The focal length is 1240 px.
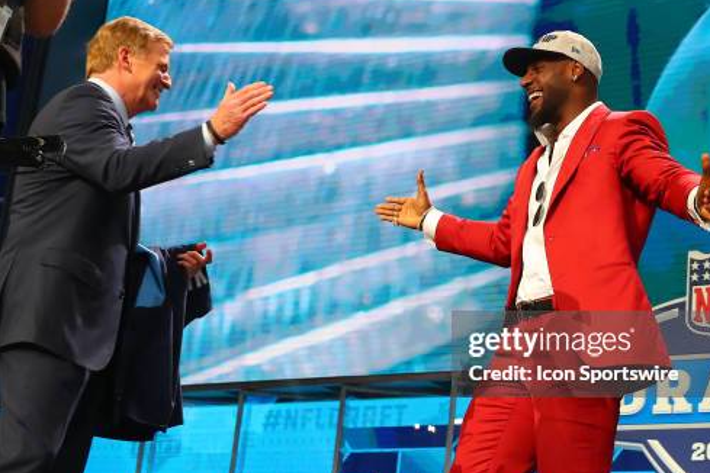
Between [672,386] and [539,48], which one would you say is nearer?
[539,48]

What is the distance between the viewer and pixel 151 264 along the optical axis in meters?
2.86

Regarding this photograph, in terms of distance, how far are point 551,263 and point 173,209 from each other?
11.7 ft

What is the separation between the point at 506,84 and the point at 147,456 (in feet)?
7.89

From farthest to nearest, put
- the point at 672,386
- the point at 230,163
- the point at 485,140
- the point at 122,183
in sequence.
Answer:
the point at 230,163 → the point at 485,140 → the point at 672,386 → the point at 122,183

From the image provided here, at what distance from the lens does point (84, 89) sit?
9.22 ft

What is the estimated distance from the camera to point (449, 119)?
513cm

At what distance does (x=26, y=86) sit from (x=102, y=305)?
4630 millimetres

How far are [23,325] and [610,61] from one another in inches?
112

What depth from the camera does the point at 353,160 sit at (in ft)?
17.7

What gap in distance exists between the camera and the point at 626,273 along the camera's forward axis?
8.62ft

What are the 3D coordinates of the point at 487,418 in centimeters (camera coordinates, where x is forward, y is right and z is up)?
(274, 29, -40)

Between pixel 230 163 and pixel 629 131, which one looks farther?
pixel 230 163

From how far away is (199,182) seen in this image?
19.6ft

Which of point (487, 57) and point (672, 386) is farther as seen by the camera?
point (487, 57)

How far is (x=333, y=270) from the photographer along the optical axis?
531 cm

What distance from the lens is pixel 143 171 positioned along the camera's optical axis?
2.61m

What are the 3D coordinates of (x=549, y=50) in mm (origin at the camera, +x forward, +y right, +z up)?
(2962, 465, 446)

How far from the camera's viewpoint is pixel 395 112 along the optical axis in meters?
5.35

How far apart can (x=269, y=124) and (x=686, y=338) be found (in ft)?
8.10

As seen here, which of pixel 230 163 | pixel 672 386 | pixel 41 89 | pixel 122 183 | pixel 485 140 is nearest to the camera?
pixel 122 183

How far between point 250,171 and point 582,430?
3449 millimetres

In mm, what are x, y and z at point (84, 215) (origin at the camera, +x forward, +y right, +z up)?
(2673, -581, 45)
